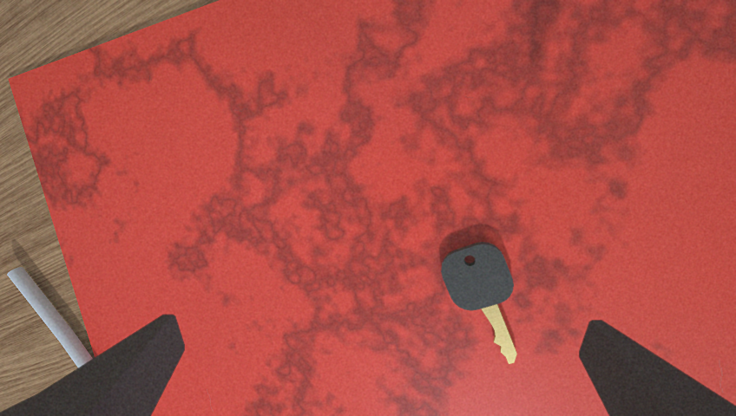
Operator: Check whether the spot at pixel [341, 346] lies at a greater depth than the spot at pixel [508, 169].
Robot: Yes
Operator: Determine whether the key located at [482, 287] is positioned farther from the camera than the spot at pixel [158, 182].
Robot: No
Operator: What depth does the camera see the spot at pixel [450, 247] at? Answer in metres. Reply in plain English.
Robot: Looks like 0.137m.
